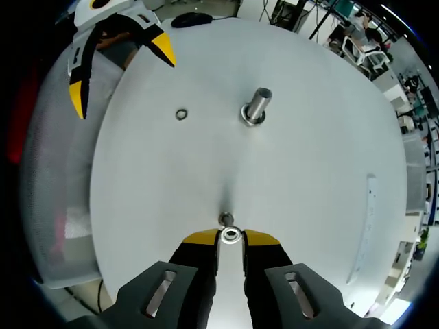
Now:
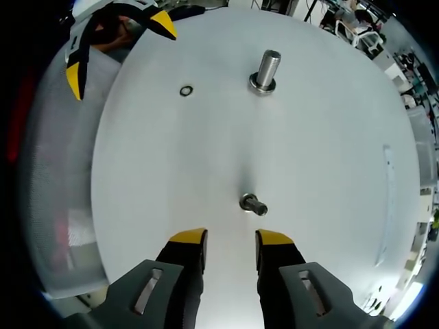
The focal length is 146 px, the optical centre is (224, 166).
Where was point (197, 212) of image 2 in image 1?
[183, 225]
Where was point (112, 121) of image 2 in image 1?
[112, 132]
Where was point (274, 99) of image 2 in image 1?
[263, 129]
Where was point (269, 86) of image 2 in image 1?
[258, 118]
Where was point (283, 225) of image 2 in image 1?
hidden
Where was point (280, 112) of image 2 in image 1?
[264, 143]
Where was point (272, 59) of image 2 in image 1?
[263, 99]
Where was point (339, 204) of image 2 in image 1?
[309, 228]
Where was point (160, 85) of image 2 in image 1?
[158, 103]
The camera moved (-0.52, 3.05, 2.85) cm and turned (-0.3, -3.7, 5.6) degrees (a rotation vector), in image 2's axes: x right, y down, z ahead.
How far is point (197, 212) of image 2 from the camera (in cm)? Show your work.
Match in image 1: (183, 225)
Lens distortion: too large to triangulate
Estimated depth ~ 15.5 cm
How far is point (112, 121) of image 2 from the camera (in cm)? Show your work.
Match in image 1: (112, 132)
Lens distortion: too large to triangulate
Estimated depth ~ 17.2 cm
